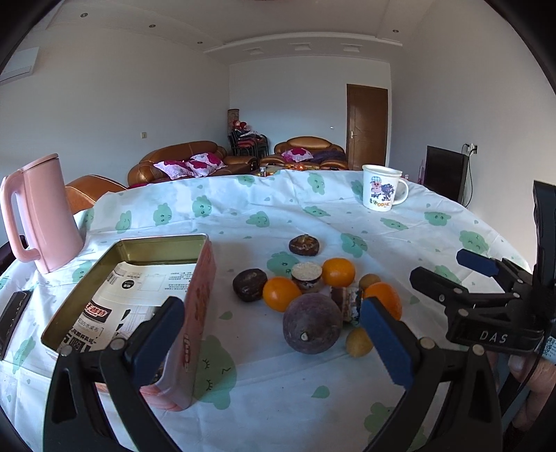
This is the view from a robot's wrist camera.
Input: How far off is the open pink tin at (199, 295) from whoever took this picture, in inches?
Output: 7.5 in
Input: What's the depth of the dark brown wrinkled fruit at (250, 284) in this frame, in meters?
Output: 0.213 m
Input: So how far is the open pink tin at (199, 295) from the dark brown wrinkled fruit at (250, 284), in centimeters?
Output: 5.3 cm
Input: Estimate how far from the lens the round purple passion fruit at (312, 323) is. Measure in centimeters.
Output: 14.1 cm
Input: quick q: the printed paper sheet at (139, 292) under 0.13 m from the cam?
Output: no
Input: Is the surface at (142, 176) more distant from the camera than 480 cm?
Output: no
